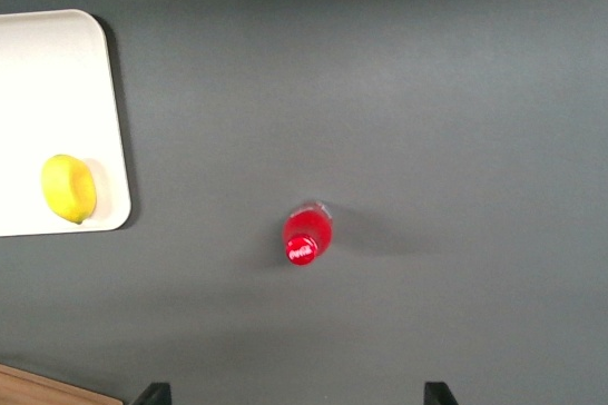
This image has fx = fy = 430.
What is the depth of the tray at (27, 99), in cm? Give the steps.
Actual span ≈ 27.0 cm
Opposite edges: (33, 13), (46, 234)
Span in pixels = √((46 - 33)² + (234 - 13)²) = 221 px
Distance from the camera = focal length × actual span / span in pixels = 430 × 27.0 / 221 = 52.5 cm
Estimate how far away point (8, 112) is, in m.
0.533
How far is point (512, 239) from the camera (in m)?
0.552
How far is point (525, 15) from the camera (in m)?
0.496
